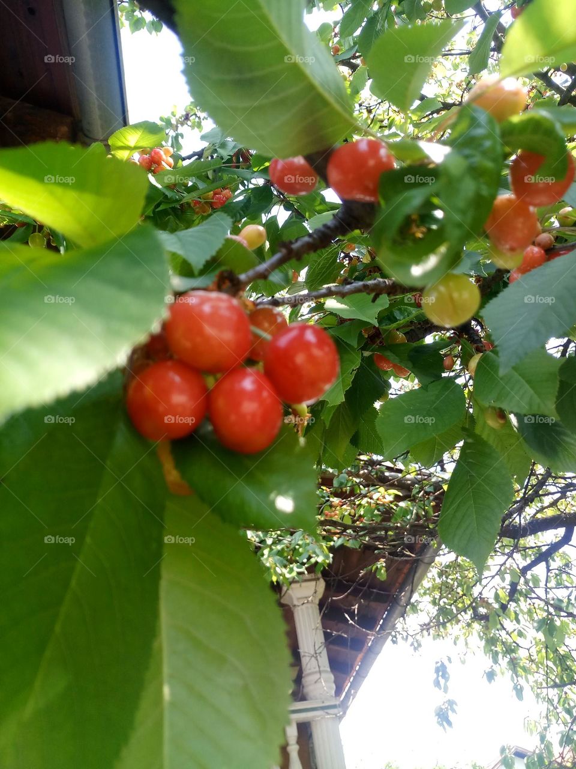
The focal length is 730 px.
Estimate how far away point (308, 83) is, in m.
0.196
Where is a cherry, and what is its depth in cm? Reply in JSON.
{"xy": [209, 331], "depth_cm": 16.9}
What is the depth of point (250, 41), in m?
0.193
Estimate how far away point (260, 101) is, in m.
0.198
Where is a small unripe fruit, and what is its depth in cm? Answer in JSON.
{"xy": [451, 301], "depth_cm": 23.4}
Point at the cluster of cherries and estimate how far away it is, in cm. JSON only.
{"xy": [224, 375], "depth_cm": 17.8}
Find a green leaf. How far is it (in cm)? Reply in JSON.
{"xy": [252, 480], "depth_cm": 17.5}
